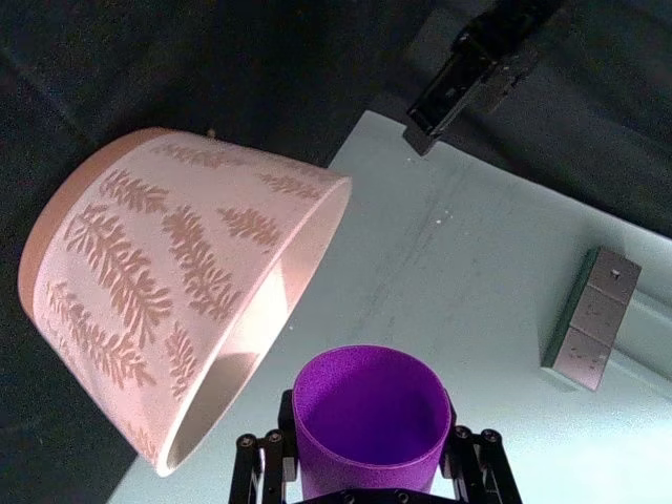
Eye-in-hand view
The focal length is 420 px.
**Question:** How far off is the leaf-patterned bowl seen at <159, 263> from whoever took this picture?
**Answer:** It's about 12.0 cm away.

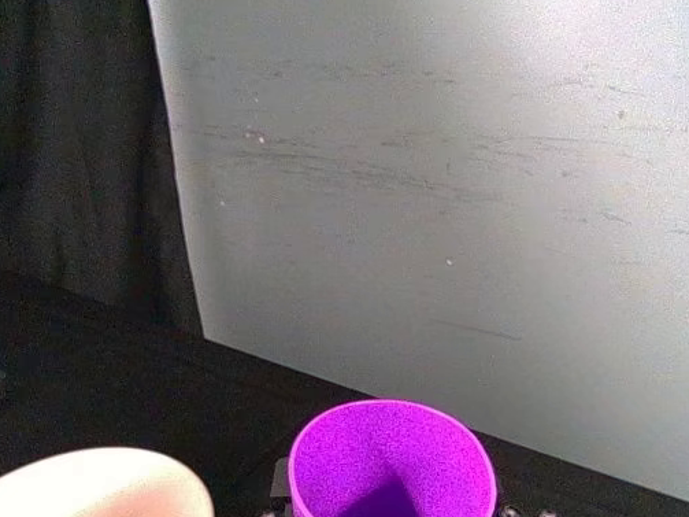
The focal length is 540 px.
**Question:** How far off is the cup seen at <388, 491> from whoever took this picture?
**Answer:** It's about 16.2 cm away.

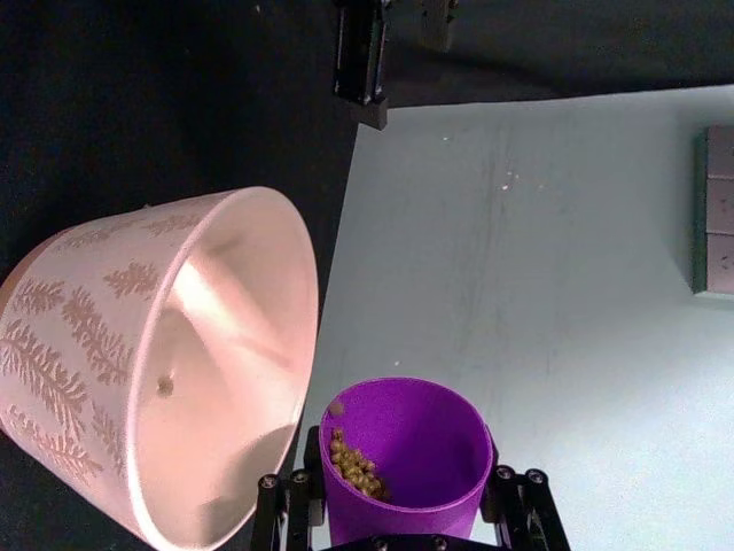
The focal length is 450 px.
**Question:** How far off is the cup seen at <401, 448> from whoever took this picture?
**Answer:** It's about 16.5 cm away.

